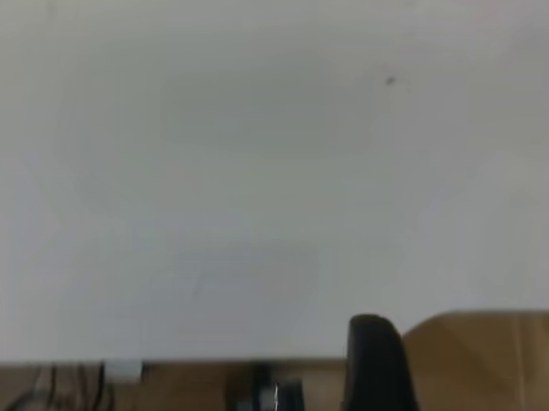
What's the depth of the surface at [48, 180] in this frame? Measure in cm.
Roughly 42.2 cm from the viewpoint.
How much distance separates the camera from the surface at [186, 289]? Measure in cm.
Roughly 41.0 cm from the viewpoint.
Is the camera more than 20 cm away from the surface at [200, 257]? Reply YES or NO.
YES
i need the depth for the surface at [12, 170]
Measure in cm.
It's about 42.3 cm away.
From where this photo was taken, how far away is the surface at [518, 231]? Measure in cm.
Approximately 42.0 cm.
